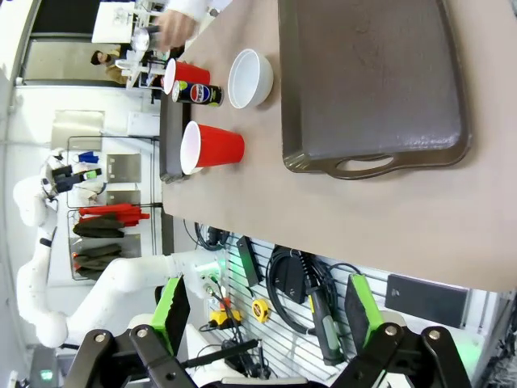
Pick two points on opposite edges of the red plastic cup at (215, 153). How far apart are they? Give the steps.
Real size ≈ 13.5 cm
Edges: (181, 145), (241, 160)
Size in the image = √((241 − 181)² + (160 − 145)²) = 62 px
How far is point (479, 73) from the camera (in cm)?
21.6
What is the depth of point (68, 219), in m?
3.313
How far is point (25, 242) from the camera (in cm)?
299.1
